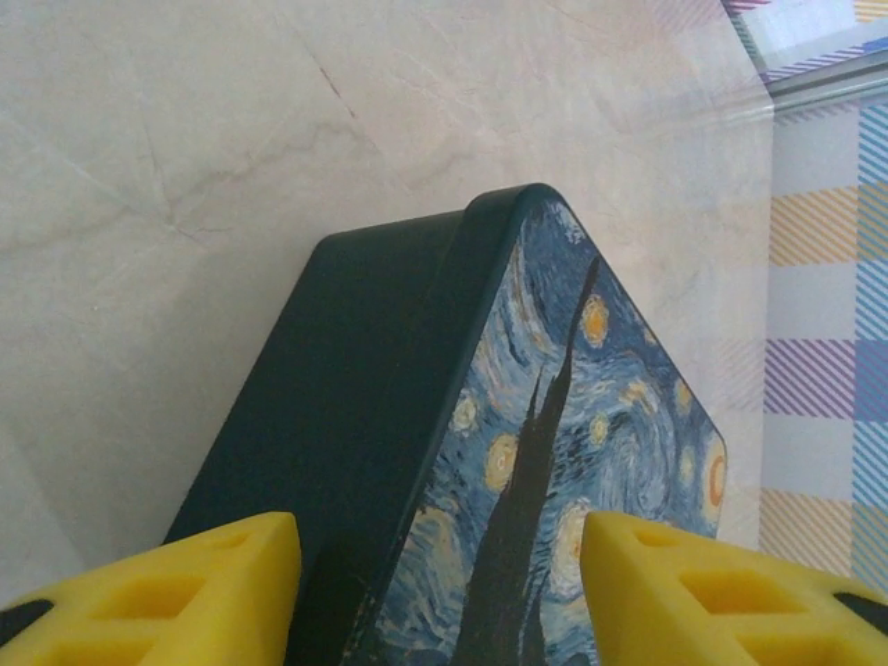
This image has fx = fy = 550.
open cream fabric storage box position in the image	Open cream fabric storage box not found.
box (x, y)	418,458
